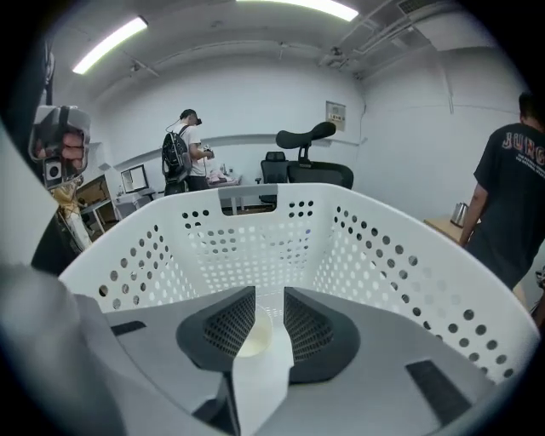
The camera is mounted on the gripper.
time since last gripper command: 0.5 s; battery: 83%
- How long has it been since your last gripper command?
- It has been 0.5 s since my last gripper command.
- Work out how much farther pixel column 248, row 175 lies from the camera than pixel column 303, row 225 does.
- 2.24 metres
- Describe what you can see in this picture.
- My gripper is at the near side of a white perforated basket in a white-walled room, with two people, office chairs and a monitor in the background.
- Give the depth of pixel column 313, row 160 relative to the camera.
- 2.40 metres
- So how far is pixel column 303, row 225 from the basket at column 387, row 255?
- 0.12 metres
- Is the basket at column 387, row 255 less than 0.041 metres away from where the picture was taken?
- no
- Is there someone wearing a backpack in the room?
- Yes, a person standing towards the back left is wearing one.
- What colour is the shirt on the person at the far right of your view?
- That person's shirt is black.
